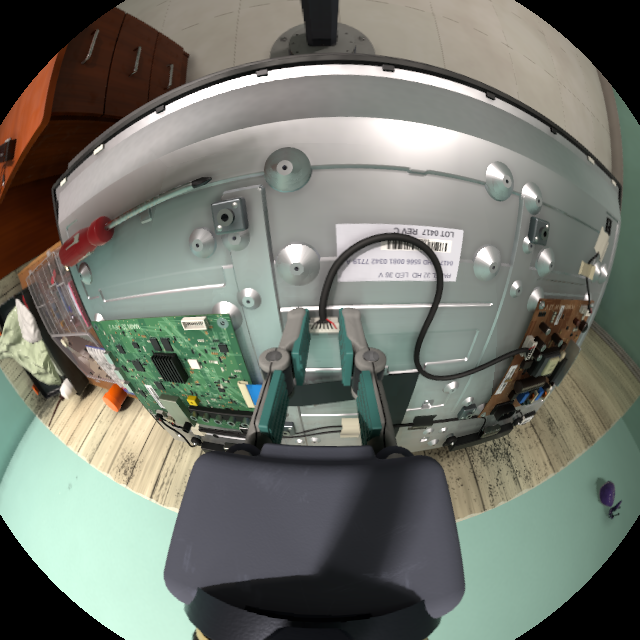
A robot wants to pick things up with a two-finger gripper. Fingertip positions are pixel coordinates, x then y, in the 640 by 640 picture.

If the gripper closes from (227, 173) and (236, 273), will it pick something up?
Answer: No

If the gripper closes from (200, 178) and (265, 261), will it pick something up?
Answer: No

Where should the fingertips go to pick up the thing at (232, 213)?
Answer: [[203, 230], [266, 220]]

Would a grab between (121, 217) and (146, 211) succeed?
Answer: No

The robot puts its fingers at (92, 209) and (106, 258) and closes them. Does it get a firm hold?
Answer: Yes

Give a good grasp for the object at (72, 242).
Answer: [[97, 192], [112, 267]]

